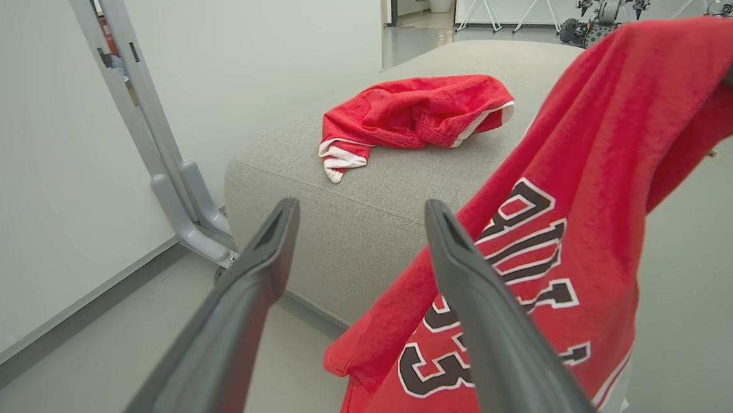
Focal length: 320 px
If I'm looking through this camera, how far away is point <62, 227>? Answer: About 534 mm from the camera.
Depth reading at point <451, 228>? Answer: I'd say 89 mm.
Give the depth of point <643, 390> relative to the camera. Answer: Depth: 497 mm.
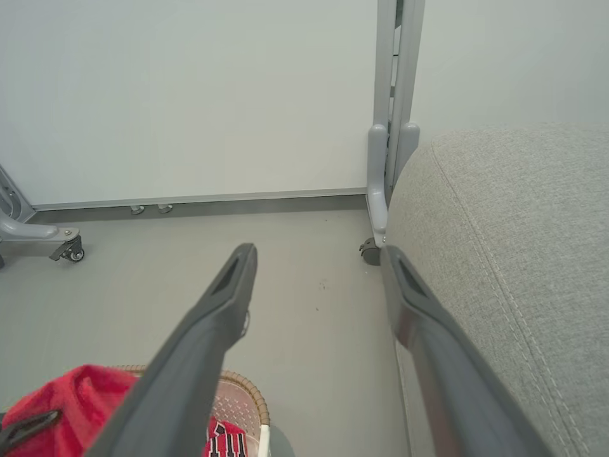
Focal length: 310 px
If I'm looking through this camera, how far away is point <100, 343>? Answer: About 591 mm from the camera.
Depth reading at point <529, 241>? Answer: I'd say 227 mm.
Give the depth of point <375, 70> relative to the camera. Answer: Depth: 600 mm.
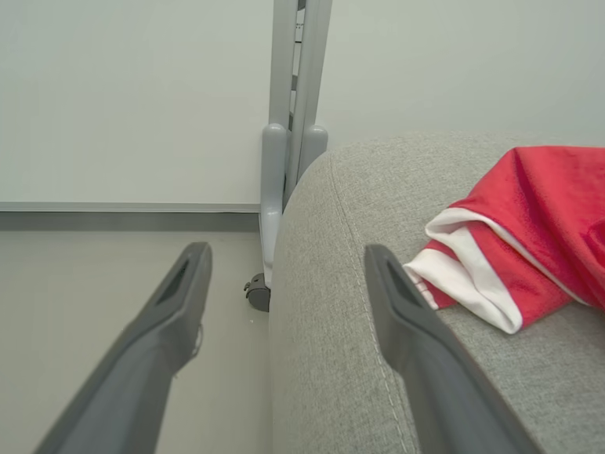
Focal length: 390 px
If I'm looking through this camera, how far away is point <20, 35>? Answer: About 490 mm from the camera.
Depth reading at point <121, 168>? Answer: I'd say 630 mm.
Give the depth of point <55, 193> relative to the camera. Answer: Depth: 639 mm.
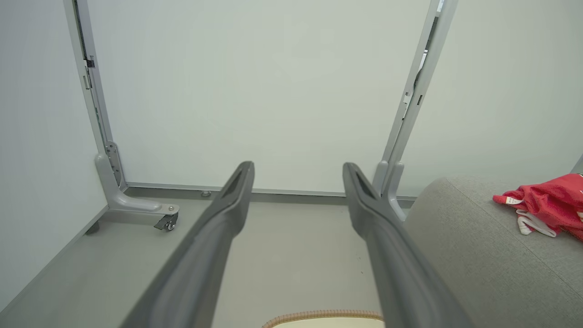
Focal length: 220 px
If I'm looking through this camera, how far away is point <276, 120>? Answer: About 742 mm from the camera.
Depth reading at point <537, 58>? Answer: I'd say 725 mm.
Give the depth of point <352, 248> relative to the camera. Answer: Depth: 748 mm.
